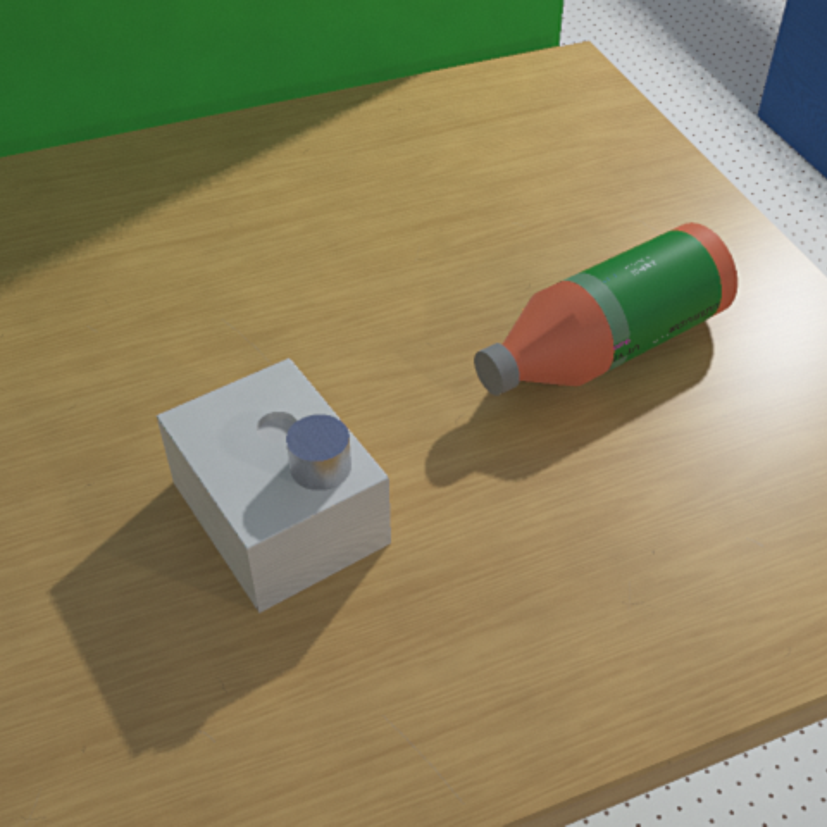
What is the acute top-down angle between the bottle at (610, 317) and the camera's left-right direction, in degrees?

34 degrees

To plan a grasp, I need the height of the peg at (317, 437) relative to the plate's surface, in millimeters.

24 millimeters

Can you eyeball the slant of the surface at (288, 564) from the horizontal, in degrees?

90 degrees

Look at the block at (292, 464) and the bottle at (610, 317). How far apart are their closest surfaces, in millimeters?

106 millimeters

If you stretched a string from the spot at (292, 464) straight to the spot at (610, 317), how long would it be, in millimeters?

227 millimeters

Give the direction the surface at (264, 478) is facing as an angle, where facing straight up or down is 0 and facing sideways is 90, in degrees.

0 degrees

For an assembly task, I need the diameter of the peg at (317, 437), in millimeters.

33 millimeters

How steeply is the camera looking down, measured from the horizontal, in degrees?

47 degrees

